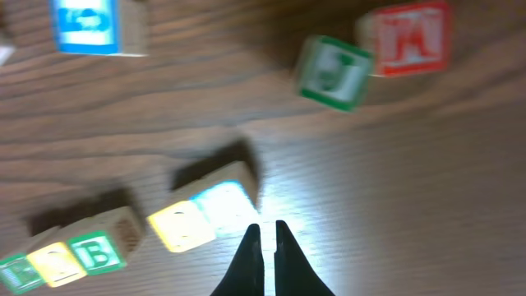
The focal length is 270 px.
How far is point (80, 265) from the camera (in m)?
0.18
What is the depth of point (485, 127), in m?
0.16
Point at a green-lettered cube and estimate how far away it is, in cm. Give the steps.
Position in the image: (334, 68)
Endpoints: (321, 102), (343, 43)
Apparent size = sqrt((343 - 321)^2 + (102 - 43)^2) = 63 px
Physical size ≈ 2.9 cm
Depth = focal length * physical size / apparent size = 270 * 2.9 / 63 = 12.4 cm
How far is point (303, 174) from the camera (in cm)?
17.7
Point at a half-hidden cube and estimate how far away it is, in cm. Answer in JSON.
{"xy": [99, 25], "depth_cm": 13.0}
